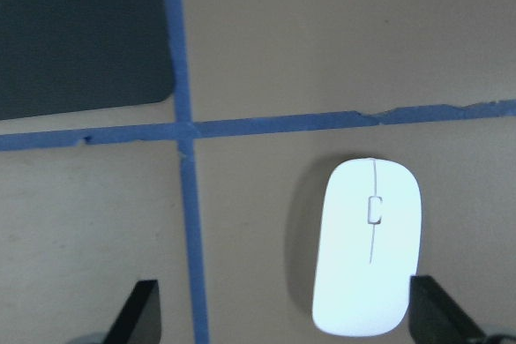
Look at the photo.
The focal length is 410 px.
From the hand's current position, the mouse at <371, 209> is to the right.
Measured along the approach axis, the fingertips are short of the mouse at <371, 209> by 0.076 m.
